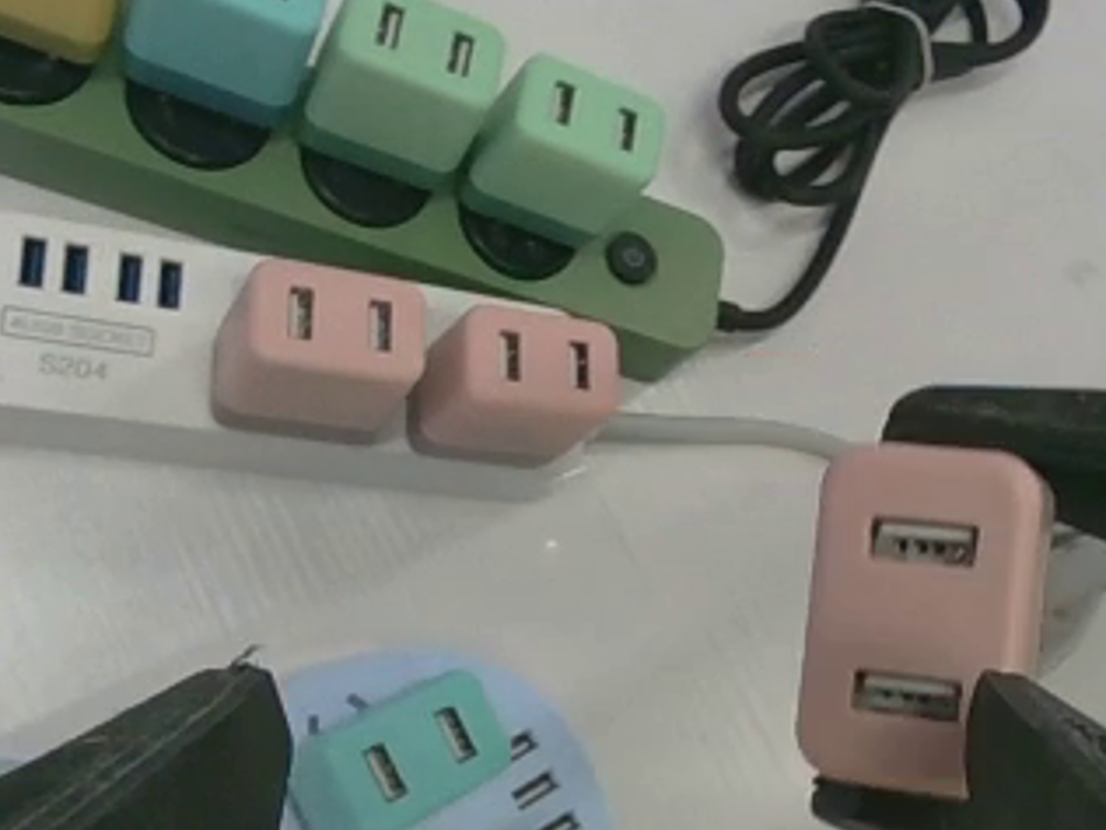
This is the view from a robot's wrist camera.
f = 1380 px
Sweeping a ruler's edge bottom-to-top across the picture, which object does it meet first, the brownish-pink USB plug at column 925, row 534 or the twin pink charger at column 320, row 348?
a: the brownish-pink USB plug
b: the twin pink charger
a: the brownish-pink USB plug
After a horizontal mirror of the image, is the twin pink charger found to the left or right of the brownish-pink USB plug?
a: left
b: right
b: right
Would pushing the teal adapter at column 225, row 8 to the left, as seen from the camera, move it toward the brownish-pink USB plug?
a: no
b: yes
a: no
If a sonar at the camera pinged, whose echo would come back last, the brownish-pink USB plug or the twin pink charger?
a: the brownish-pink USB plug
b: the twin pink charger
b: the twin pink charger
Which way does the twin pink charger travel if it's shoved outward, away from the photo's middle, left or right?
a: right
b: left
b: left
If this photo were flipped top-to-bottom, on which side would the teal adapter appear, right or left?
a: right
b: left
b: left
